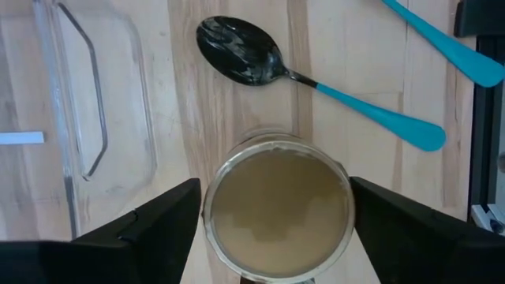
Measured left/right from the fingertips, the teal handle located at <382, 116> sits 9 centimeters to the right.
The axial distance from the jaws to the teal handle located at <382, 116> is 10 centimeters.
